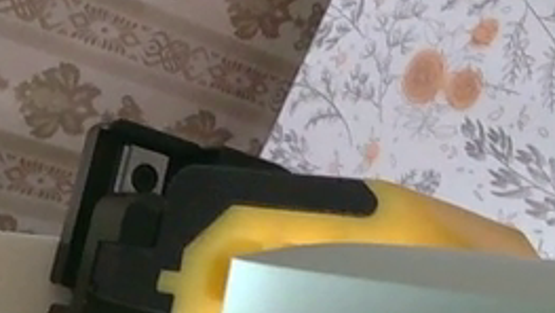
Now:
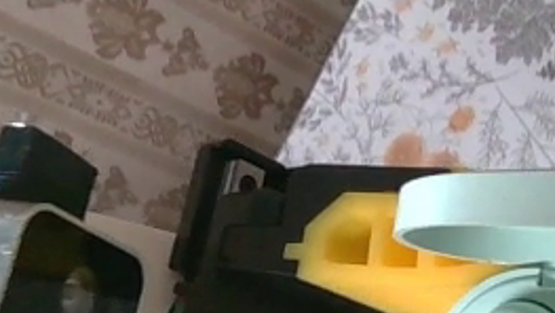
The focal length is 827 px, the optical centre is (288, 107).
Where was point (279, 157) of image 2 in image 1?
[297, 79]
